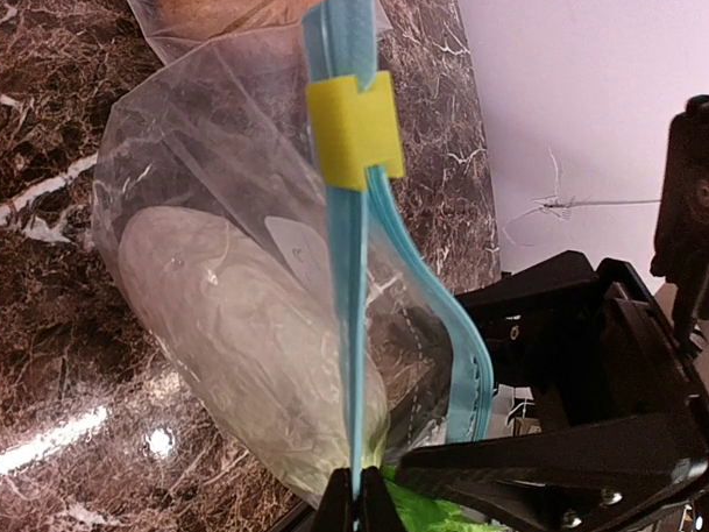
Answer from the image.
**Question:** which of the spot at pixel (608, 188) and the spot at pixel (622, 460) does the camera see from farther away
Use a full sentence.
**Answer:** Given the spot at pixel (608, 188) and the spot at pixel (622, 460), the farther one from the lens is the spot at pixel (608, 188).

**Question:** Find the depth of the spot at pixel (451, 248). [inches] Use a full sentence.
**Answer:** The estimated depth of the spot at pixel (451, 248) from the camera is 18.2 in.

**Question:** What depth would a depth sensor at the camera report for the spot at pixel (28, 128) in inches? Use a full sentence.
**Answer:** The spot at pixel (28, 128) is at a depth of 4.5 in.

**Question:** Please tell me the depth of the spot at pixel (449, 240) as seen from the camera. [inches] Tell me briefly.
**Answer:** The spot at pixel (449, 240) sits 18.1 in from the camera.

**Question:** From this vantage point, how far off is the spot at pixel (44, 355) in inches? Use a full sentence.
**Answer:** Relative to the camera, the spot at pixel (44, 355) sits at a depth of 4.8 in.

